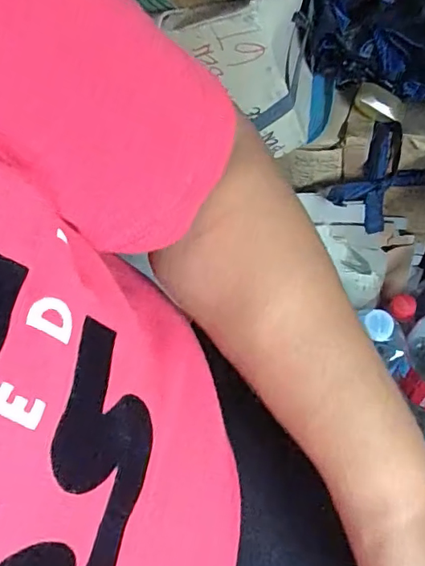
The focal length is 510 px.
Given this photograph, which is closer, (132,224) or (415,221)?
(132,224)

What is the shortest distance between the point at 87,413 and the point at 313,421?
11.6cm

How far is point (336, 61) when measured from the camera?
51.4 cm

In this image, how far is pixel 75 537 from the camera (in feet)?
0.51

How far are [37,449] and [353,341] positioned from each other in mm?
147

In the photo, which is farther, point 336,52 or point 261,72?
point 336,52

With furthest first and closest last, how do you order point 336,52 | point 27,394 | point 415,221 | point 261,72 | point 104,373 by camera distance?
point 415,221 → point 336,52 → point 261,72 → point 104,373 → point 27,394

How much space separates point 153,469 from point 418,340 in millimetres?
458

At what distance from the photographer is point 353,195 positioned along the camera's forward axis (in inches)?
21.17

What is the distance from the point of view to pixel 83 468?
157mm

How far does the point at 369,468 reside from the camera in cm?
21.9

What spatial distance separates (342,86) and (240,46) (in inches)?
6.95

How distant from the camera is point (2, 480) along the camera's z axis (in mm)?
138

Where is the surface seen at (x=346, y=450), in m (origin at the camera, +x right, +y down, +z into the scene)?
(0.059, 0.073, 0.226)

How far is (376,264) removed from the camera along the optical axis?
61.1cm

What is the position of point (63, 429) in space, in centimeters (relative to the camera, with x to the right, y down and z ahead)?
(-4.0, 4.0, 15.0)

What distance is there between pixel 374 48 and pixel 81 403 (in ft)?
1.53

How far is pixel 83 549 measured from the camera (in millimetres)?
159

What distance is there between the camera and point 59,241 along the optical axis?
15.5cm

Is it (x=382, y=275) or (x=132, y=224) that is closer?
(x=132, y=224)

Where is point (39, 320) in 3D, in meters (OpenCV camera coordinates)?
(-0.047, 0.010, 0.148)

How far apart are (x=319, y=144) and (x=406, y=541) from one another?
39.5 cm

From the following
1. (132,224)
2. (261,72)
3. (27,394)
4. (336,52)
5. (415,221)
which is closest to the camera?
(27,394)
